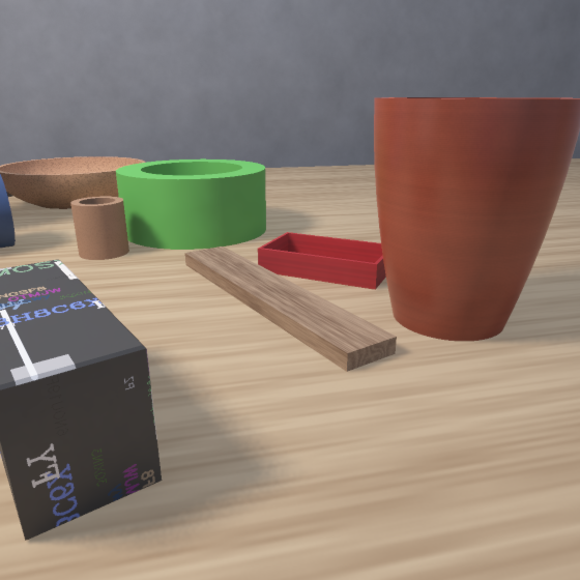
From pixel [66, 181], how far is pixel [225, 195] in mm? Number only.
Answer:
177
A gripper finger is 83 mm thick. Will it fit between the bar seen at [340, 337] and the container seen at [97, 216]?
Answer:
Nope.
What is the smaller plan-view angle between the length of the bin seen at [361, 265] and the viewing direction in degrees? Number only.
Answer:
65
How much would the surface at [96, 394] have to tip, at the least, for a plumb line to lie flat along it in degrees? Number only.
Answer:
0
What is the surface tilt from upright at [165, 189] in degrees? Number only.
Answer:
0
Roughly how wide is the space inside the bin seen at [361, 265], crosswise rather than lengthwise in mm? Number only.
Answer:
38
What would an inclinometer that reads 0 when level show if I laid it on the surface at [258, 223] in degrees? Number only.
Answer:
90
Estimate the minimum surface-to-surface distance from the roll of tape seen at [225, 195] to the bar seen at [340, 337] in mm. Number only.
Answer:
25
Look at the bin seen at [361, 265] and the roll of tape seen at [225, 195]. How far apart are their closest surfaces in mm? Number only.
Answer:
41
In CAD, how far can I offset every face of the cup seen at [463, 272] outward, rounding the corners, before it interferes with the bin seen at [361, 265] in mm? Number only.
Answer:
17
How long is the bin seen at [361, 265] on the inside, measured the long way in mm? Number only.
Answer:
69
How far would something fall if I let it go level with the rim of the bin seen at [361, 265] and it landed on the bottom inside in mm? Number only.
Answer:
13
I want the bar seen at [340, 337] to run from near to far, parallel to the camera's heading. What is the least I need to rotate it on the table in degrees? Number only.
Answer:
34
